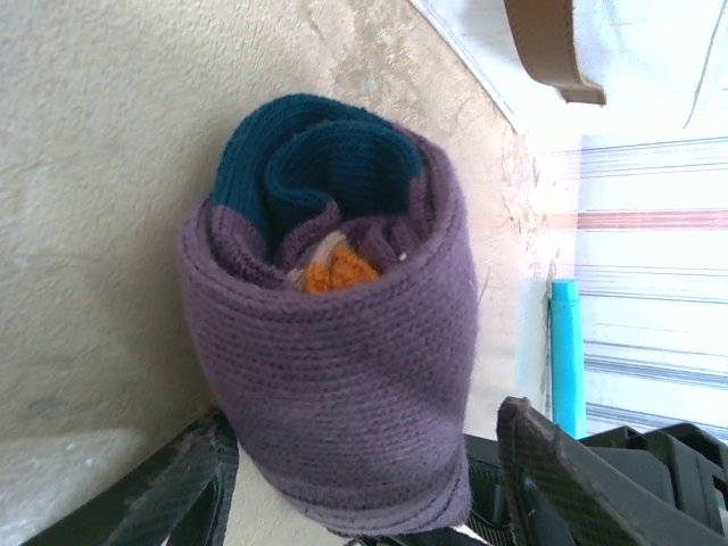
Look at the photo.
camera range to the spot at pixel 573,288: 18.4 inches
the spot at pixel 263,436 depth value: 3.0 inches
far object the spot at pixel 127,55 vs the spot at pixel 545,398: the spot at pixel 545,398
the rolled purple sock seen at 342,375 distance to camera: 2.5 inches
Euclidean the spot at pixel 416,480–the rolled purple sock seen at 342,375: 1.2 inches
sensor-to-spot at pixel 609,393 distance: 26.0 inches
the spot at pixel 448,503 camera distance: 3.6 inches
